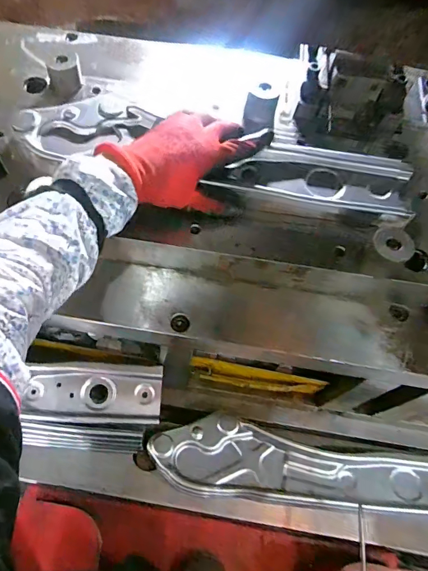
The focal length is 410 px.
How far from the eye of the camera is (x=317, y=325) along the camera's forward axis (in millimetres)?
539

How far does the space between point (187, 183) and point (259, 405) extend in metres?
0.37

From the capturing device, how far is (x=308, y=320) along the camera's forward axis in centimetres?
54.6

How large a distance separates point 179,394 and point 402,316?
33.8 cm

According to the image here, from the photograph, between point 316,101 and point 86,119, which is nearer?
point 86,119

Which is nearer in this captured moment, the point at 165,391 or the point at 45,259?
the point at 45,259

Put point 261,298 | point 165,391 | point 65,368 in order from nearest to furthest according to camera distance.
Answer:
1. point 65,368
2. point 261,298
3. point 165,391

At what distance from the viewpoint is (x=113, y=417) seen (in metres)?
0.52

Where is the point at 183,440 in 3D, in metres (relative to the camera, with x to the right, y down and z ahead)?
(-0.045, 0.225, 0.587)

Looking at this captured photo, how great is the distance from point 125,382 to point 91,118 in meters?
0.33

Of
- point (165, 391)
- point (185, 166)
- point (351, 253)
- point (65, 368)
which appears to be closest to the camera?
point (185, 166)

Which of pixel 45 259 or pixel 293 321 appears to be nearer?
pixel 45 259

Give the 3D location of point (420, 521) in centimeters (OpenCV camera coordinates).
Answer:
(30.9, 35.8, 64.6)

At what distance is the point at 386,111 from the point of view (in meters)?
0.56

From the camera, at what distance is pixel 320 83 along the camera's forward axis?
556 millimetres

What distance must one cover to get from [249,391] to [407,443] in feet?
0.80

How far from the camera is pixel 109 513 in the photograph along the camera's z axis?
0.60 metres

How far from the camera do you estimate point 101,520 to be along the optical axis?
0.59 metres

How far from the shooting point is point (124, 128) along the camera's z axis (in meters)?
0.49

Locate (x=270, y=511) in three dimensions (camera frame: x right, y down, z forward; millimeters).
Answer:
(80, 322, 585)

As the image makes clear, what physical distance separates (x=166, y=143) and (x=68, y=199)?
0.447 feet

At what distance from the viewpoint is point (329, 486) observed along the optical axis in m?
0.60

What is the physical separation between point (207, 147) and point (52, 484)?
1.697 ft
